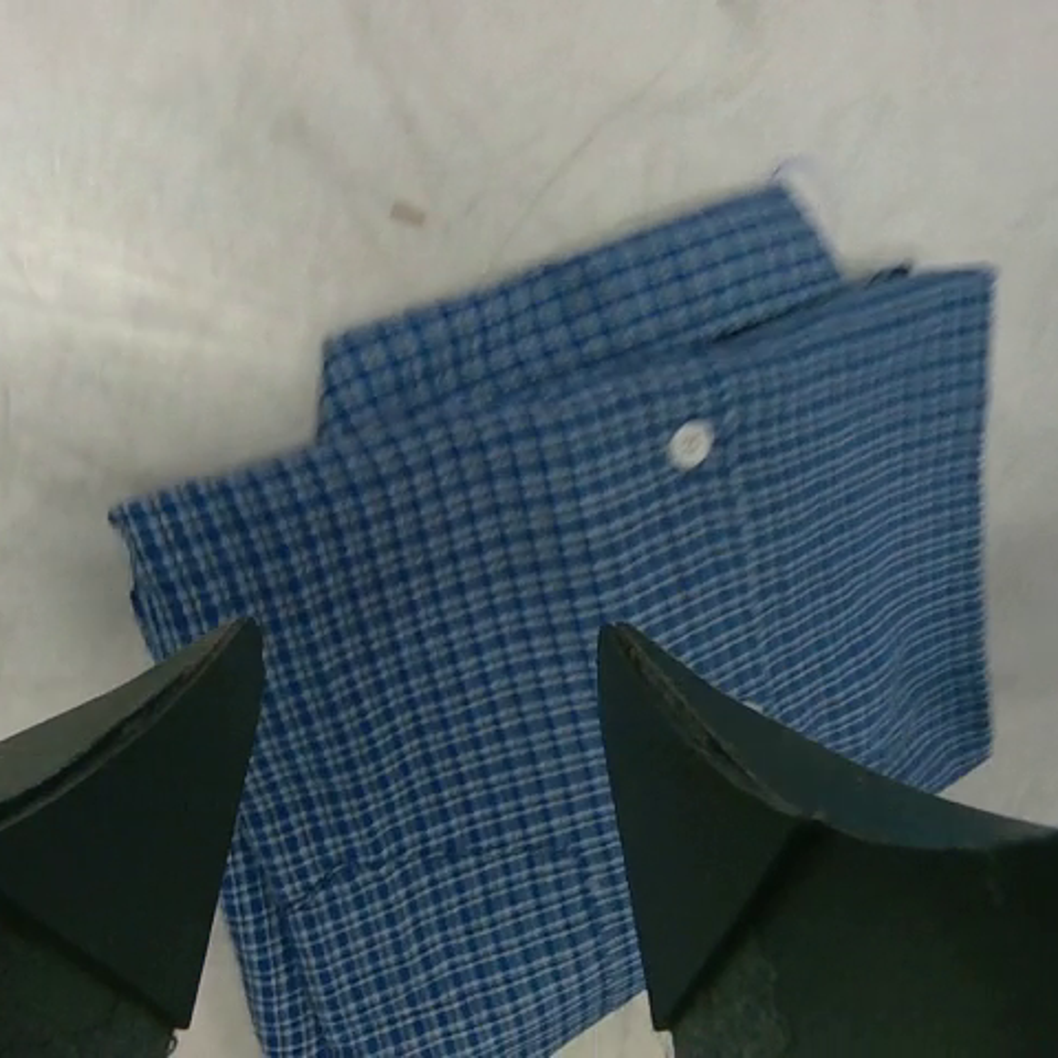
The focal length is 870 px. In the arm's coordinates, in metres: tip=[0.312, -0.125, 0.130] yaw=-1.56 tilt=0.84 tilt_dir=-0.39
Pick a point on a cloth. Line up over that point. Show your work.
Cloth: pixel (492, 501)
Where the gripper would land: (320, 567)
Error right in the image ≈ 0.044 m
Error up in the image ≈ 0.017 m
Image right, in the arm's axes = (cos(yaw), sin(yaw)) = (cos(-1.56), sin(-1.56)) = (0.011, -1.000)
Image up, in the arm's axes = (-sin(yaw), cos(yaw)) = (1.000, 0.011)
Move = error right × image right + error up × image up = 0.044 × (0.011, -1.000) + 0.017 × (1.000, 0.011) = (0.017, -0.044) m
New position = tip + move = (0.312, -0.125) + (0.017, -0.044) = (0.329, -0.169) m
Distance to move = √(0.017² + (-0.044)²) = 0.047 m
Lined up before moving (within 0.02 m)? 0.047 ≥ 0.02, so no
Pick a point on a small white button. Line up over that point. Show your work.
Small white button: pixel (693, 441)
Where the gripper would land: (320, 567)
Error right in the image ≈ 0.103 m
Error up in the image ≈ 0.032 m
Image right, in the arm's axes = (cos(yaw), sin(yaw)) = (cos(-1.56), sin(-1.56)) = (0.011, -1.000)
Image up, in the arm's axes = (-sin(yaw), cos(yaw)) = (1.000, 0.011)
Move = error right × image right + error up × image up = 0.103 × (0.011, -1.000) + 0.032 × (1.000, 0.011) = (0.033, -0.103) m
New position = tip + move = (0.312, -0.125) + (0.033, -0.103) = (0.345, -0.228) m
Distance to move = √(0.033² + (-0.103)²) = 0.108 m
Lined up before moving (within 0.02 m)? 0.108 ≥ 0.02, so no
